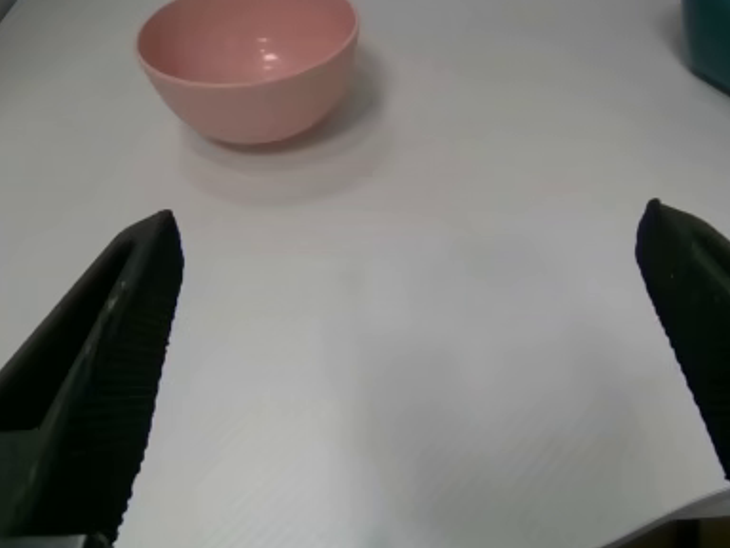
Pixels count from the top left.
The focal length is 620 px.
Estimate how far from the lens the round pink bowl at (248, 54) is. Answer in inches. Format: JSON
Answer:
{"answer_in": 19}
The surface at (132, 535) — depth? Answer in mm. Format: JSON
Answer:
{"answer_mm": 257}
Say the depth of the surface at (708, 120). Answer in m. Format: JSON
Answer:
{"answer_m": 0.43}
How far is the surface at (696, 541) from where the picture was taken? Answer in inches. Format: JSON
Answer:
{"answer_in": 10}
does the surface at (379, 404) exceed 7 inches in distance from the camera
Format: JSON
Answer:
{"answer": true}
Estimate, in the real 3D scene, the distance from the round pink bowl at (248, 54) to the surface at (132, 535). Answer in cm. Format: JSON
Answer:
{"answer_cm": 36}
